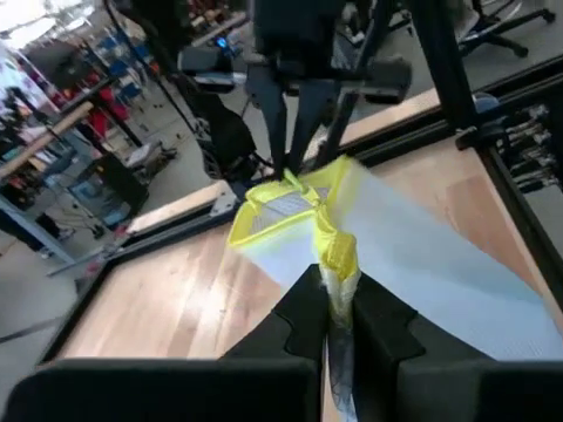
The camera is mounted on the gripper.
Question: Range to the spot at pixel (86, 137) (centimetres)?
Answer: Around 406.1 cm.

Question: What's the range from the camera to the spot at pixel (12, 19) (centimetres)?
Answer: I'd estimate 412.8 cm.

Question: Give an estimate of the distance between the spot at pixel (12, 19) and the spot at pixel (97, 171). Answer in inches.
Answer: approx 83.6 in

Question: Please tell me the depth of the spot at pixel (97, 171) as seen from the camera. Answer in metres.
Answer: The spot at pixel (97, 171) sits about 3.514 m away.

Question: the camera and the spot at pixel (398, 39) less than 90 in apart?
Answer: nope

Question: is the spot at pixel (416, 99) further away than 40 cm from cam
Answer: yep

